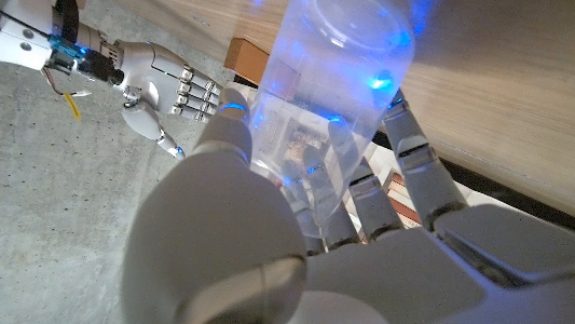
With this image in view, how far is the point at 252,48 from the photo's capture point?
1.096 feet

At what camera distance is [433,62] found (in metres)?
0.141

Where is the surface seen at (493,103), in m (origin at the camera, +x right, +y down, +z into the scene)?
(0.127, -0.033, 0.154)

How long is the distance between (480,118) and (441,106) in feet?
0.093

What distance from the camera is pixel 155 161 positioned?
0.922m

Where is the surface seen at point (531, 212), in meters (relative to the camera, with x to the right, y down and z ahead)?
(0.476, 0.092, 0.470)

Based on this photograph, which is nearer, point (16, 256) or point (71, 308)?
point (16, 256)

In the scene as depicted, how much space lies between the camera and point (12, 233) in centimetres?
65.4

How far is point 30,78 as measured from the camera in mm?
585

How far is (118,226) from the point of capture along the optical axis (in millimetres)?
900

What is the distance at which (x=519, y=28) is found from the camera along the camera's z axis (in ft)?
0.292

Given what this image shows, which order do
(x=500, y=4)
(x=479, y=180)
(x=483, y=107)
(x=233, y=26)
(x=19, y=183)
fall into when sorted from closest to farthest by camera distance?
1. (x=500, y=4)
2. (x=483, y=107)
3. (x=233, y=26)
4. (x=479, y=180)
5. (x=19, y=183)

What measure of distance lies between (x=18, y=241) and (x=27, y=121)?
34.1cm

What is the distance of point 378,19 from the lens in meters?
0.101

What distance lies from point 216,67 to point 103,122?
0.415 meters

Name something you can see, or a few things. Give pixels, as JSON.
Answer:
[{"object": "cup", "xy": [334, 66]}]

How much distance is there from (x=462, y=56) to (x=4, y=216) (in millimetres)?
1012
